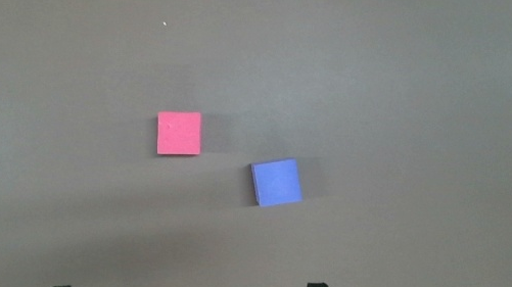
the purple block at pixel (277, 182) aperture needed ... 61 mm
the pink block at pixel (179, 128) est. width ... 58 mm
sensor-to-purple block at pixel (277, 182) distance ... 553 mm
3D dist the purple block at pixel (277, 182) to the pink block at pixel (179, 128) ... 156 mm
